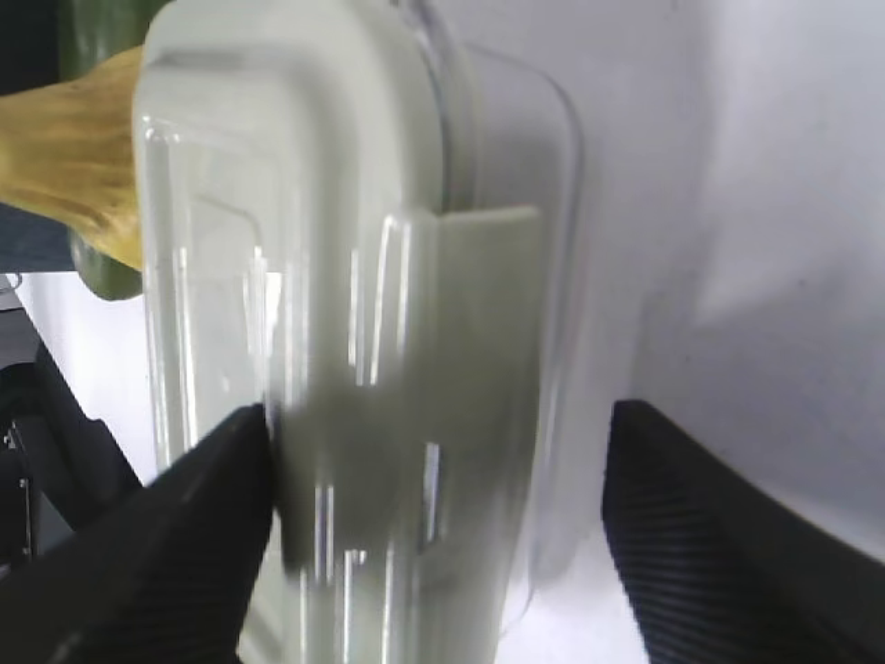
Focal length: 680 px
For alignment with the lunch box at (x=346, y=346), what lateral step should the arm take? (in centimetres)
It's 1.3 centimetres left.
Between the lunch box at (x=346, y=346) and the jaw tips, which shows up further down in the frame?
The jaw tips are further down in the frame.
